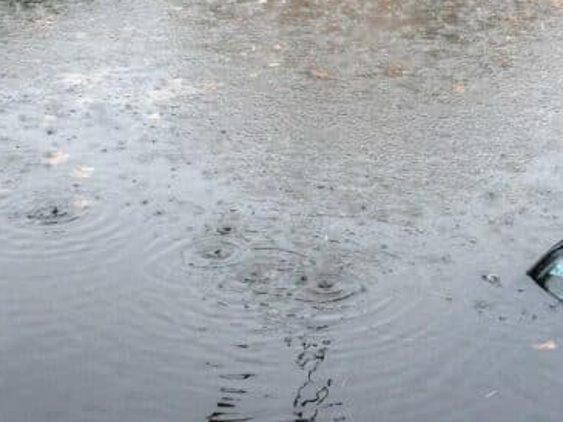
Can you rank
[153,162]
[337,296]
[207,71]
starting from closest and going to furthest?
1. [337,296]
2. [153,162]
3. [207,71]

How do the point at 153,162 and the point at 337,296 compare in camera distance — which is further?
the point at 153,162

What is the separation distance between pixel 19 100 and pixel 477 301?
415 cm

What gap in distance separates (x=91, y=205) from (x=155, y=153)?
0.91 metres

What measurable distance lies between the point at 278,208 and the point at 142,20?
170 inches

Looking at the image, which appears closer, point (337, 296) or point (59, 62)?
point (337, 296)

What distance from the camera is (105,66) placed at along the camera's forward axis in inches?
395

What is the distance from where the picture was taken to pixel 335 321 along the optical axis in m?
6.22

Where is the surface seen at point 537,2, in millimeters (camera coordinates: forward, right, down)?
(11944, 2352, -1934)

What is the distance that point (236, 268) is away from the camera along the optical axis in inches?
267

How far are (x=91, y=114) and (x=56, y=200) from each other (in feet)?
5.03

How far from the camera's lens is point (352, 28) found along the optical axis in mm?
11077

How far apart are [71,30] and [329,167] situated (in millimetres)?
3774

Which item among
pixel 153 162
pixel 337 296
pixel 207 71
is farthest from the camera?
pixel 207 71

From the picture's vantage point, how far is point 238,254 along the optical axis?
22.7 feet

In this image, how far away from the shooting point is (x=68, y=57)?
10.3 m

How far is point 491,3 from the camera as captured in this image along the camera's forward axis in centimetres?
1189

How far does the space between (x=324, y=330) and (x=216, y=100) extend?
136 inches

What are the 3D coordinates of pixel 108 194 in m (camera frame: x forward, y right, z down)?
(7.69, -0.97, -0.09)

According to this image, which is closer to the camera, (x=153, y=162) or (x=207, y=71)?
(x=153, y=162)

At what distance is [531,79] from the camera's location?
9736 millimetres

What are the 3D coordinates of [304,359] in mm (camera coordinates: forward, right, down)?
(5924, 106, 663)

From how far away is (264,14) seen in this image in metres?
11.5
